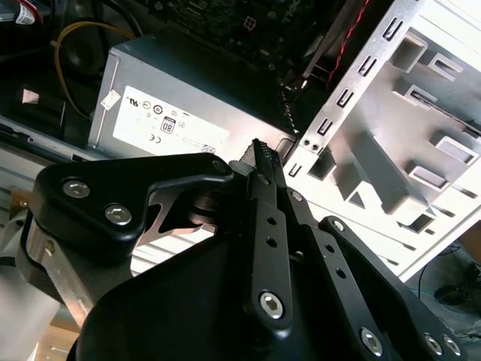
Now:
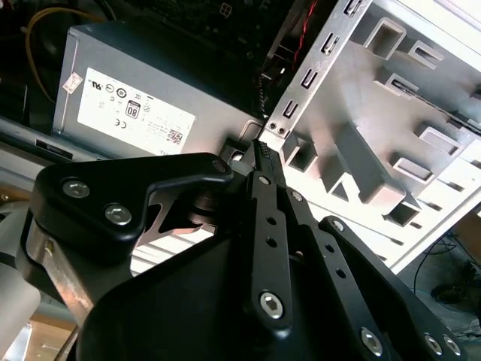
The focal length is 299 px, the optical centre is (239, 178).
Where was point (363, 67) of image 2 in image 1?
[382, 78]
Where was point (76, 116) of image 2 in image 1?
[111, 131]
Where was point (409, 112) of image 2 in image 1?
[426, 122]
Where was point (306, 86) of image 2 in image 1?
[341, 105]
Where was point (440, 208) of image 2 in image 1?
[453, 215]
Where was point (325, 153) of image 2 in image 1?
[342, 160]
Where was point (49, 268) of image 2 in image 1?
on the gripper
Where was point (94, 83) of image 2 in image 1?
[131, 100]
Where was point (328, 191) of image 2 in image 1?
[345, 199]
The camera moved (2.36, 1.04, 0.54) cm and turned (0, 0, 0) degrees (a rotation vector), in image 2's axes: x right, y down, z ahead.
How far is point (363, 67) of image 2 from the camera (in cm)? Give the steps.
In image 1: (382, 78)
Lens distortion: small
Without the rotation = (382, 78) rotated by (0, 0, 0) degrees = (382, 78)
Disparity in x = 382 - 363 = 19 px
Pixels from centre = 382 - 239 = 143 px
Depth = (focal length · move right - pixels from centre · move ahead) / disparity = (299 · 2.36 - 143 · 0.54) / 19 = (705.64 - 77.22) / 19 = 628.42 / 19 = 33.1 cm
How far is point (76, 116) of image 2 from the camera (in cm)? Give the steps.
In image 1: (111, 131)
Lens distortion: small
Without the rotation = (111, 131) rotated by (0, 0, 0) degrees = (111, 131)
Disparity in x = 111 - 76 = 35 px
Pixels from centre = 111 - 239 = -128 px
Depth = (focal length · move right - pixels from centre · move ahead) / disparity = (299 · 2.36 - (-128) · 0.54) / 35 = (705.64 - (-69.12)) / 35 = 774.76 / 35 = 22.1 cm
